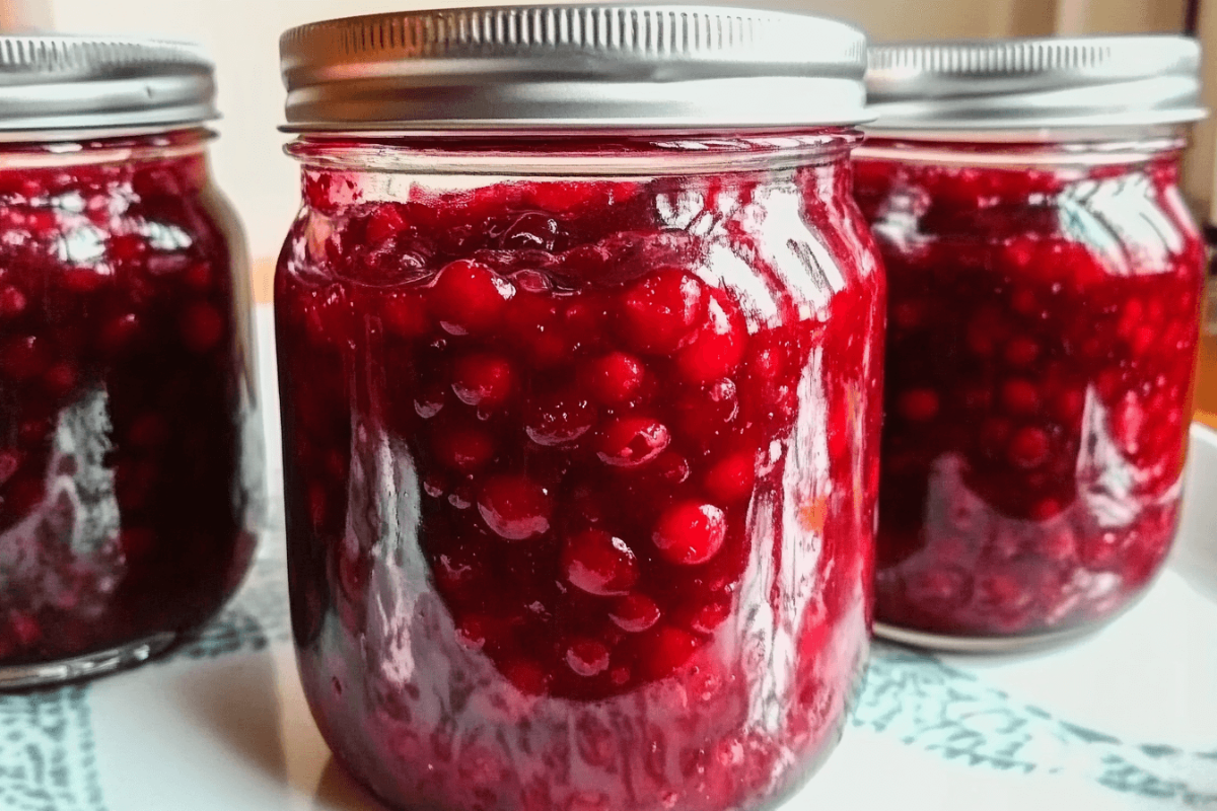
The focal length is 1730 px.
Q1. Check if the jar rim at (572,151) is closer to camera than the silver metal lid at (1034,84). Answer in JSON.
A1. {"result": true}

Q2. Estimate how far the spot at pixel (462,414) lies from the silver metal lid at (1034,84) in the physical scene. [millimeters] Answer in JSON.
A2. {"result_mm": 126}

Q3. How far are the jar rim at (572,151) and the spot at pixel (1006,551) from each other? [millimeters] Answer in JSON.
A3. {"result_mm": 129}

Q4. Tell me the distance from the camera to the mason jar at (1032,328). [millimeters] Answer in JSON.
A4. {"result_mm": 323}

